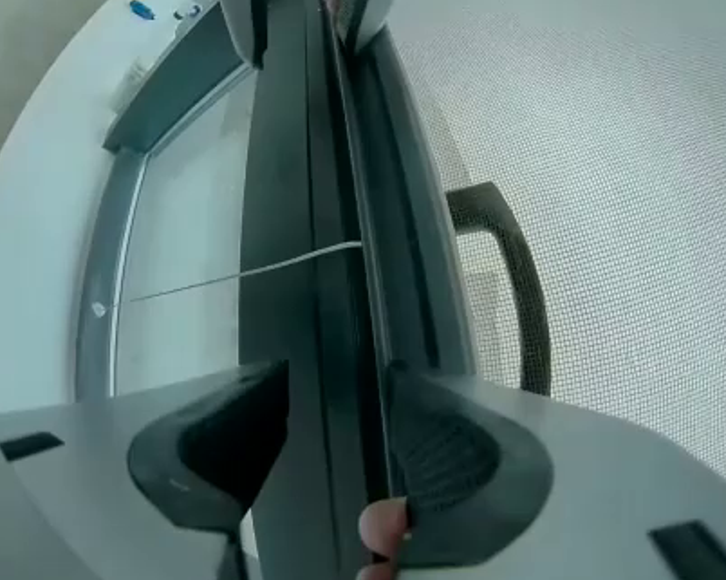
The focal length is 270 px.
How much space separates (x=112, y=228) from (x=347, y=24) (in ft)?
2.35

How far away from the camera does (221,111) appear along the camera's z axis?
1.445 ft

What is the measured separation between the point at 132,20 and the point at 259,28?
1.15m

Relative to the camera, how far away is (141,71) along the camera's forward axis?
0.40 metres

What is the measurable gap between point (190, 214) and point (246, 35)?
41.3 centimetres

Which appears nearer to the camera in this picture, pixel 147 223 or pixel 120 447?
pixel 120 447

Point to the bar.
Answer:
[295, 308]

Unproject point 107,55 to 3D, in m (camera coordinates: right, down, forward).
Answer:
(-0.808, -0.694, 0.431)

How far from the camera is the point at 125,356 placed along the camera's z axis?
474 mm

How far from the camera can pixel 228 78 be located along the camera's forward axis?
0.40 metres

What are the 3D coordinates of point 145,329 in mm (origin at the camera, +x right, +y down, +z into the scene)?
(-422, 98, 452)

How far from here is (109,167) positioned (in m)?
0.50

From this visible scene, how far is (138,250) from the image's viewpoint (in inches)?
19.74

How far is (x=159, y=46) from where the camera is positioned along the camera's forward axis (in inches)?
22.06

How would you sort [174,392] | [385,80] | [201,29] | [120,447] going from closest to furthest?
[120,447] → [174,392] → [385,80] → [201,29]

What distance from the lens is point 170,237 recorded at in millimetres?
446

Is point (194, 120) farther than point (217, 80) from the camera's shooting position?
Yes

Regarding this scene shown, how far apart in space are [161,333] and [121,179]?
17.73 inches
